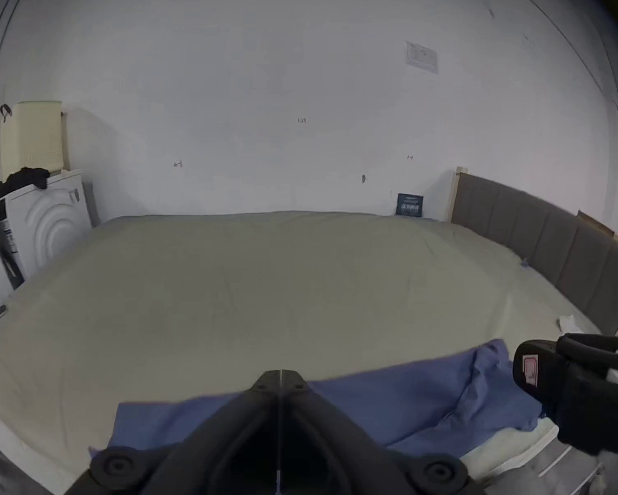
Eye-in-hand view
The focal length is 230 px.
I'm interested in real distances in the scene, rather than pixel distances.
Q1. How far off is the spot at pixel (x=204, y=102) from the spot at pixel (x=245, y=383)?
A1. Roughly 121.9 centimetres in a straight line.

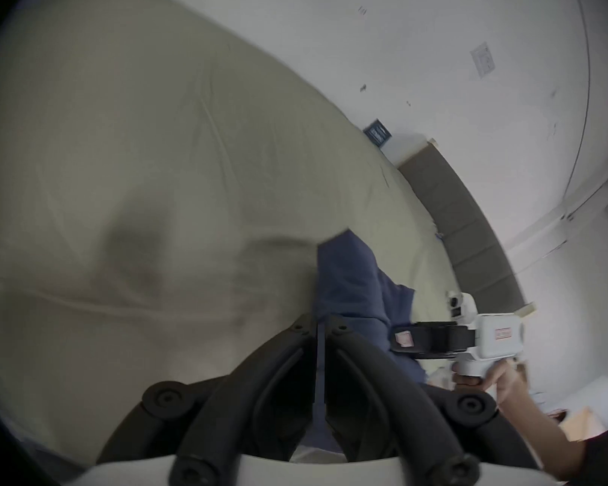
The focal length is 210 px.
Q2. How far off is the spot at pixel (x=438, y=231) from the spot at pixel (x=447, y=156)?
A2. Roughly 83.8 centimetres in a straight line.

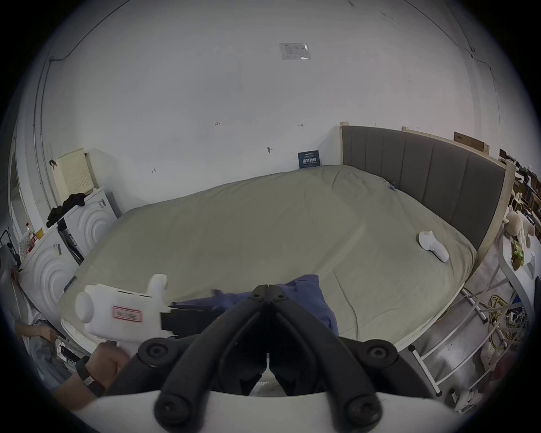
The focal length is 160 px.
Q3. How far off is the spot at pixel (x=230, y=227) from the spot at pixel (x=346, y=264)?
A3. Roughly 43.9 centimetres in a straight line.

